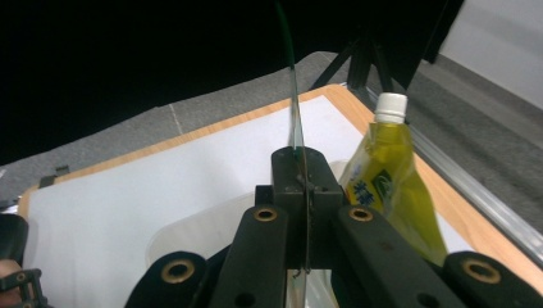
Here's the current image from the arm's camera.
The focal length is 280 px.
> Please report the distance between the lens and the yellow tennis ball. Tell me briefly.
I can't spot any yellow tennis ball.
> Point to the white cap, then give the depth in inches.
391,107, 7.7 in
